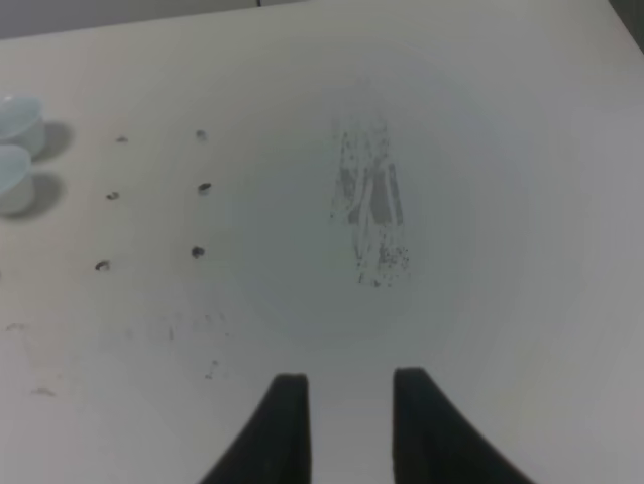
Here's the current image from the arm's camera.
<question>So how far away from us is the point at [40, 348] in this picture?
A: 70.1 centimetres
B: 182.2 centimetres
C: 113.0 centimetres
D: 43.5 centimetres</question>
<answer>D</answer>
<question>So how far away from us is the point at [540, 299] in this picture?
A: 12.8 centimetres
B: 23.0 centimetres
C: 41.3 centimetres
D: 7.1 centimetres</question>
<answer>C</answer>
<question>So how far away from us is the point at [322, 297] in this picture?
A: 43.5 centimetres
B: 72.3 centimetres</question>
<answer>A</answer>
<question>So how far away from us is the point at [562, 347] in this picture?
A: 27.6 centimetres
B: 38.9 centimetres</question>
<answer>B</answer>
<question>So how far away from us is the point at [545, 294] in this picture?
A: 27.8 centimetres
B: 41.5 centimetres</question>
<answer>B</answer>
